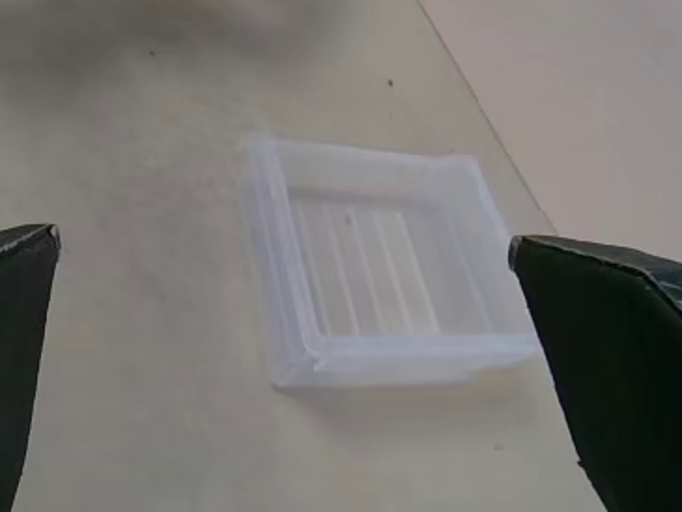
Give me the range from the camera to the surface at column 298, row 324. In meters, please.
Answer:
Its depth is about 0.283 m.
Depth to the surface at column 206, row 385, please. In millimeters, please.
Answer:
The depth is 267 mm.
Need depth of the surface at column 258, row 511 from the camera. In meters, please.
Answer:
About 0.254 m from the camera.
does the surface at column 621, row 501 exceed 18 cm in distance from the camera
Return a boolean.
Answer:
false
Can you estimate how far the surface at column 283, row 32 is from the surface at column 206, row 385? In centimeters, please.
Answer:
Estimated: 20.7 cm.
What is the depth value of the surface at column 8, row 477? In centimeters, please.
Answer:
That's 8.0 cm.
